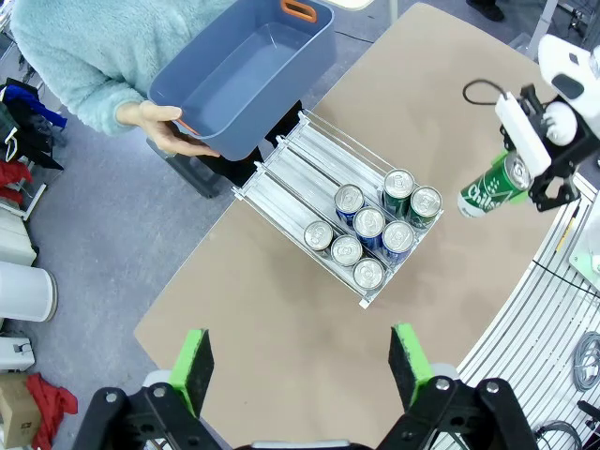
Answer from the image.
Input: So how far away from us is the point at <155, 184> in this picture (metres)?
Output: Roughly 1.920 m
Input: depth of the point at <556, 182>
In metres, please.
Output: Roughly 0.595 m
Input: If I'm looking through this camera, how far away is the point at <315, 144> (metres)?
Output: Roughly 0.737 m
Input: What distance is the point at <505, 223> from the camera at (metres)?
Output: Roughly 0.608 m
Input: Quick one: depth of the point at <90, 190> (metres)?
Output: Roughly 2.053 m
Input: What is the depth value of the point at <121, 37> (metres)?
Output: Roughly 0.461 m
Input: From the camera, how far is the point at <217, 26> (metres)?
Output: Roughly 0.520 m
